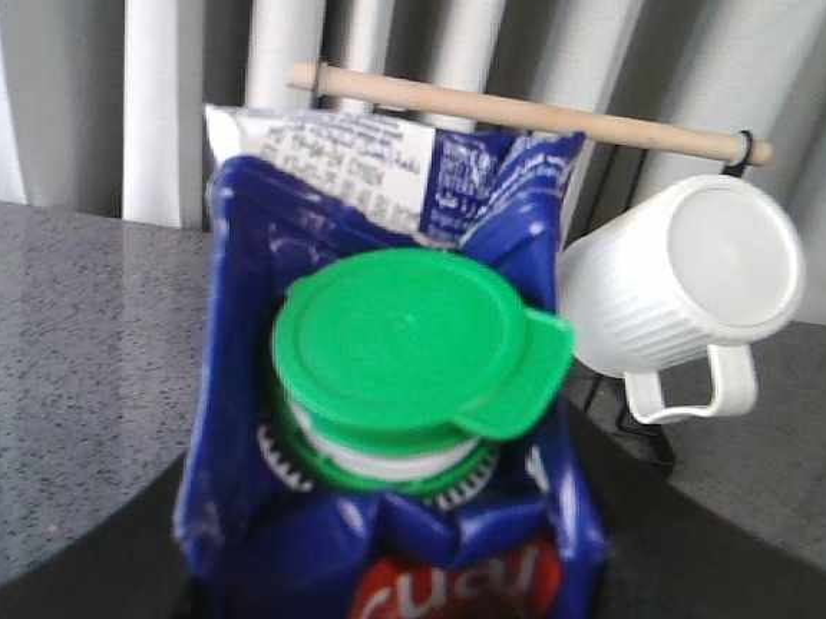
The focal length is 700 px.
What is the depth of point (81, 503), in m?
0.31
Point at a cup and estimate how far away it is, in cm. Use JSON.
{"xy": [693, 275], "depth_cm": 29.4}
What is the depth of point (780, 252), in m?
0.30
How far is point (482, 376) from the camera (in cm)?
7.8
